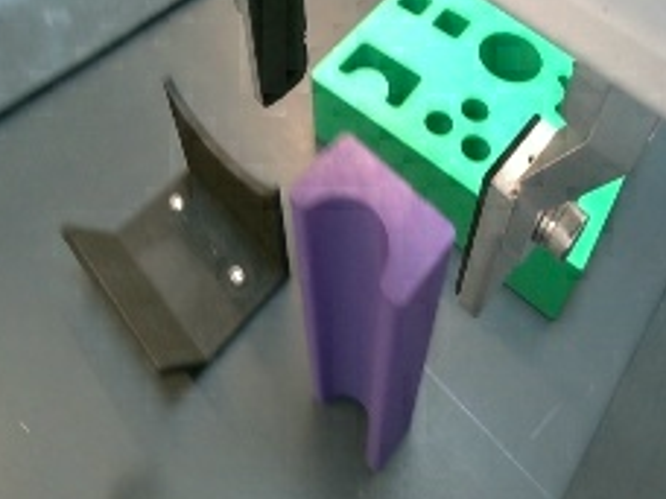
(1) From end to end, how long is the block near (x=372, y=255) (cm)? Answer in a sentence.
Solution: In the real world, the longest dimension of the block near (x=372, y=255) is about 14.5 cm.
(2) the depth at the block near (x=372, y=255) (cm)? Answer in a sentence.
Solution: In camera coordinates, the block near (x=372, y=255) has a depth of 19.3 cm.
